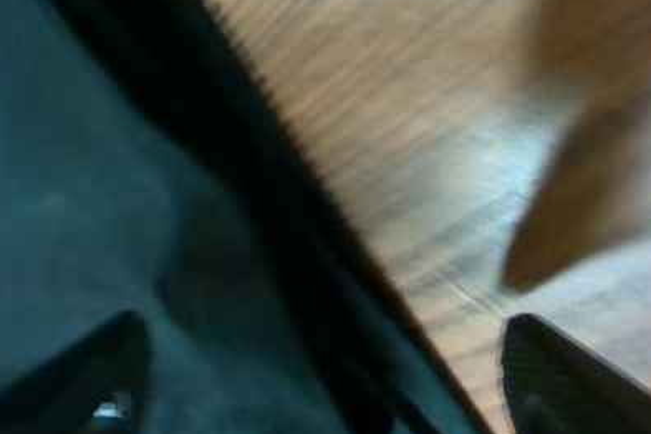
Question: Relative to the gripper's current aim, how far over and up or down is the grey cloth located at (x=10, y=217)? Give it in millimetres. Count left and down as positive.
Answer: 73, -4

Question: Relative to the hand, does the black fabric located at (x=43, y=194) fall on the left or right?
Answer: left

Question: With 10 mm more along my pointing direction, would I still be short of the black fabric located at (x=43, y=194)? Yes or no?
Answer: yes

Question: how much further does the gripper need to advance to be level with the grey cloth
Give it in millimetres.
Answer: 34

